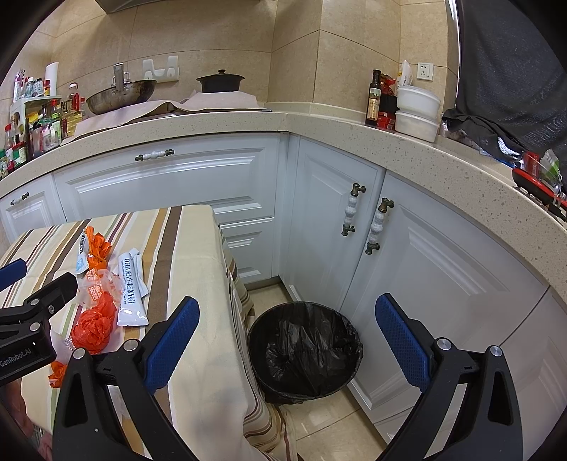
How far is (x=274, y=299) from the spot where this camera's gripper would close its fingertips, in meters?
0.898

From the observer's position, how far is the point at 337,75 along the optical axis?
2.075 feet

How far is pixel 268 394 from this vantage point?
1.284ft

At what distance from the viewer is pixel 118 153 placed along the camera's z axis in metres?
0.441

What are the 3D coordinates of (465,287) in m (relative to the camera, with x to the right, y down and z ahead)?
(0.261, 0.072, 0.231)

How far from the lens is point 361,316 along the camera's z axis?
48.1 centimetres

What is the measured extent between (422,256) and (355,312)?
0.250 metres

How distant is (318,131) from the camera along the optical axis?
0.465 m

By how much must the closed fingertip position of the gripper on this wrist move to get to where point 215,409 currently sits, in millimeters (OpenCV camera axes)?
(-69, 128, 23)

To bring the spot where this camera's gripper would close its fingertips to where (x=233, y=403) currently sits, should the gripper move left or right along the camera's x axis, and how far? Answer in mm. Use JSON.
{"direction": "left", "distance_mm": 53}

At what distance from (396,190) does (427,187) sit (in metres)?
0.090

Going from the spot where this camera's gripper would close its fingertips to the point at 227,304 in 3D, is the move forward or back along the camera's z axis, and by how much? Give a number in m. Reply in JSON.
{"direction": "forward", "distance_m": 0.152}

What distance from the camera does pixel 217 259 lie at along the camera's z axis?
0.345 metres

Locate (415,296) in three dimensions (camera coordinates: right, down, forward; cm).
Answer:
(22.8, 10.2, 32.6)

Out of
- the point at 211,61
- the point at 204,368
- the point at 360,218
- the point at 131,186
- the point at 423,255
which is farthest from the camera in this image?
the point at 211,61

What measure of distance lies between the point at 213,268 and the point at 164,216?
227 mm

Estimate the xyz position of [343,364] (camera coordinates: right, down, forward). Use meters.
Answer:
(0.140, 0.311, 0.459)

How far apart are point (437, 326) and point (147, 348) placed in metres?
0.390

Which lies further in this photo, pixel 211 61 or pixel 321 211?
pixel 211 61

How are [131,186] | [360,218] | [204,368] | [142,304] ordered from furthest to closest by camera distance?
[131,186] > [360,218] > [142,304] > [204,368]

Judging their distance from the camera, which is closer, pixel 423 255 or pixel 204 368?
pixel 204 368

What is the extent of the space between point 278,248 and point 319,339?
0.446 m

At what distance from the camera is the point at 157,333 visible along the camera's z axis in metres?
0.073

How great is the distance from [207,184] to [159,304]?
0.463 meters

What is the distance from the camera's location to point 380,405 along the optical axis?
1.374 feet

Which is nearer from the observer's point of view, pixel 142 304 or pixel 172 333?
pixel 172 333

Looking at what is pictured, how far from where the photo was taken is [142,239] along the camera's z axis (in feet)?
1.193
